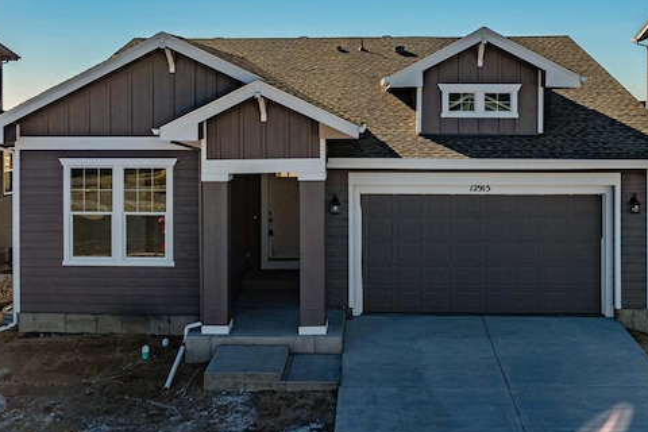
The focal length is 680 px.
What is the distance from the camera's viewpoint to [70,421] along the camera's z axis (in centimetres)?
756

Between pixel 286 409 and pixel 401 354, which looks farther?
pixel 401 354

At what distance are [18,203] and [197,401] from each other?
4846 millimetres

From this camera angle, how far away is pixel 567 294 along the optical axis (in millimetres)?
11000

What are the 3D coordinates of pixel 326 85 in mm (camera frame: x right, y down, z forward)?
(40, -2507, 13062)

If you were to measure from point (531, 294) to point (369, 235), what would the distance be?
111 inches

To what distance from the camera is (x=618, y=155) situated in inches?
409

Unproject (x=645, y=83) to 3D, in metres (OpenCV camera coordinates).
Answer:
(10.81, -4.47, 22.73)

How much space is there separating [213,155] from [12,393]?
3949mm

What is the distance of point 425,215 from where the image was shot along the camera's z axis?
1099cm

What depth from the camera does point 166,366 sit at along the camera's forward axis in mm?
9329

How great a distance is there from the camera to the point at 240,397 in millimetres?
8103

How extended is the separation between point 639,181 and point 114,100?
27.3 feet

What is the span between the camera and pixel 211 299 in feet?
31.3

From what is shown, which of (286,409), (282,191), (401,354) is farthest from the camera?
(282,191)

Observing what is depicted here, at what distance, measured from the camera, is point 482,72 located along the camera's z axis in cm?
1108

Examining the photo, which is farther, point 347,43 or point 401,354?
point 347,43

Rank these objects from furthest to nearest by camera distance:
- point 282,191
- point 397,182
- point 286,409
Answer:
1. point 282,191
2. point 397,182
3. point 286,409

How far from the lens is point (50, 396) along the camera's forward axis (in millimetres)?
8320

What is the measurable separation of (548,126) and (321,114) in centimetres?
444

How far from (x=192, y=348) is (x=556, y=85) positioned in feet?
23.1

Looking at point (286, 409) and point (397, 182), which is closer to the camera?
point (286, 409)

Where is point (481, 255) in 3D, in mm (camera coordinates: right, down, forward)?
(2556, 647, 10997)
